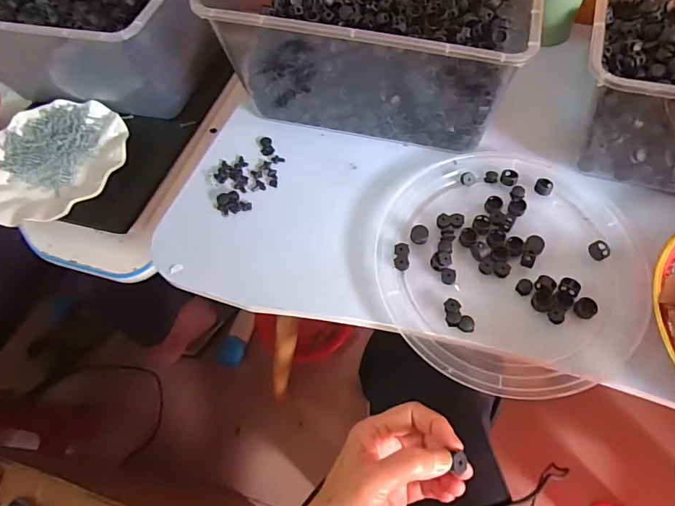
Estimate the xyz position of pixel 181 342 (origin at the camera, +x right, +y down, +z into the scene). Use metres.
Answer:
(-0.356, 0.205, 1.094)

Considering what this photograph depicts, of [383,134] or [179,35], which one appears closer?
[383,134]

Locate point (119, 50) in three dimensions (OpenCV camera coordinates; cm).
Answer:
(-23.9, -22.6, 50.6)

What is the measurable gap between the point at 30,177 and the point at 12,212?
0.06 metres

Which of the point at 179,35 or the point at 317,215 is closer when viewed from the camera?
the point at 317,215

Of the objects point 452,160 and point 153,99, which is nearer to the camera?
point 452,160

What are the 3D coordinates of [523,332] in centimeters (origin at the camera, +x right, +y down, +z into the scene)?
(16.2, 6.8, 37.8)

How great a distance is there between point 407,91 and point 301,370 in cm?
78.1

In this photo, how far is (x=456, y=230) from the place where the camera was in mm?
418

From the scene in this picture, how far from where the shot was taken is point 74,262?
53.7 centimetres

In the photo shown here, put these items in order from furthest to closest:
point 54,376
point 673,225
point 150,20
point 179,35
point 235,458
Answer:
point 54,376 > point 235,458 > point 179,35 > point 150,20 > point 673,225

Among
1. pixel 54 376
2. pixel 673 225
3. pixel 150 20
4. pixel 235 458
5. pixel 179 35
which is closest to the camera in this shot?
pixel 673 225

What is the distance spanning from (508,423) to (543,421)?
0.08 meters

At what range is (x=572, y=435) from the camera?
3.092 ft

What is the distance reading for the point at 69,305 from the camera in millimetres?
1051

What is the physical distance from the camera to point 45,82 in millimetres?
636

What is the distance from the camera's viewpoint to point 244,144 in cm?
49.2

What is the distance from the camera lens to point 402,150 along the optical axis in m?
0.47

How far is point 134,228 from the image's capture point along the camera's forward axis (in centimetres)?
53.8

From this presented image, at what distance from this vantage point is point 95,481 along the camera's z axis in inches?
37.88

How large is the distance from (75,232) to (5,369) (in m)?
0.60

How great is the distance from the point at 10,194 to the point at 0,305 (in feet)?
0.97

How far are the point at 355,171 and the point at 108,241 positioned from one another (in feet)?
0.98
